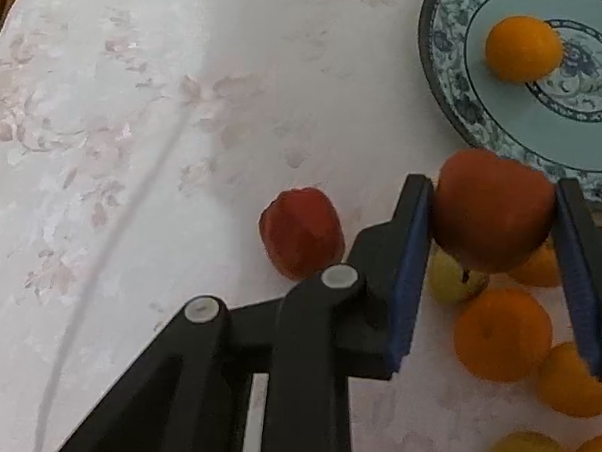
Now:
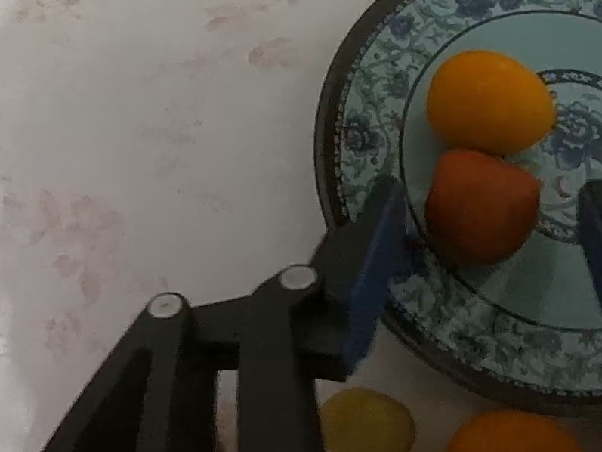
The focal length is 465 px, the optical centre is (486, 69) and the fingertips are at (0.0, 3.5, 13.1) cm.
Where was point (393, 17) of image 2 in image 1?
out of view
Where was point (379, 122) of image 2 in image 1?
[452, 36]
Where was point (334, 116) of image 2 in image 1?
[427, 27]
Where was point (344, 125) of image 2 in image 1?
[433, 33]
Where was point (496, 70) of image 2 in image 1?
[522, 18]
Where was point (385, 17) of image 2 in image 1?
out of view
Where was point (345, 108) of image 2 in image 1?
[433, 24]
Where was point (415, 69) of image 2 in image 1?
[471, 10]
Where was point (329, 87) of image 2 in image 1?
[424, 12]
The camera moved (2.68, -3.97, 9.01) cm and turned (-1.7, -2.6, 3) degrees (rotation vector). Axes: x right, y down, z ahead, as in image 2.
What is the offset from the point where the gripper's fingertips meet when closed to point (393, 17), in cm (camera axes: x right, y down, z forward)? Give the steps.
In image 1: out of view, so can't triangulate
Estimated depth: about 16.2 cm
Right of the camera = (x - centre x) * depth / focal length = (393 - 486) * 16.2 / 465 = -3.2 cm
Down from the camera = (y - centre y) * depth / focal length = (17 - 69) * 16.2 / 465 = -1.8 cm
Offset = (right, down, depth) - fingertips = (-3.2, -1.8, 16.2) - (0.0, 3.5, 13.1) = (-3.2, -5.3, 3.1) cm
Is that point where the fingertips would close? no
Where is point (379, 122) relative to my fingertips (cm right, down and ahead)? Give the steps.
In image 1: (452, 36)
Lens distortion: small
Without the rotation = (452, 36) rotated by (1.7, 2.6, -3) degrees = (471, 23)
Disparity in y = 23 - 122 = -99 px
Pixels from centre = 23 - 69 = -46 px
Depth = (focal length * move down - pixels from centre * move ahead) / disparity = (465 * (-3.97) - (-46) * 9.01) / (-99) = (-1846.05 - (-414.46)) / (-99) = -1431.59 / (-99) = 14.5 cm
Right of the camera = (x - centre x) * depth / focal length = (379 - 486) * 14.5 / 465 = -3.3 cm
Down from the camera = (y - centre y) * depth / focal length = (122 - 69) * 14.5 / 465 = 1.7 cm
Offset = (right, down, depth) - fingertips = (-3.3, 1.7, 14.5) - (0.0, 3.5, 13.1) = (-3.3, -1.8, 1.4) cm
Is that point where the fingertips would close? no
